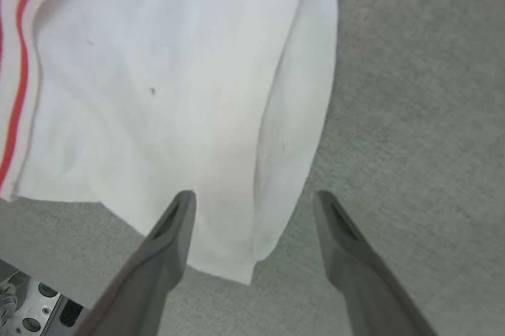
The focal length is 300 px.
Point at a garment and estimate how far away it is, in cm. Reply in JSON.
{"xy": [172, 101], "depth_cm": 11.6}
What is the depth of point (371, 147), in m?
0.118
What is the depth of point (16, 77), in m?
0.116
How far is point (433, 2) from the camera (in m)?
0.102
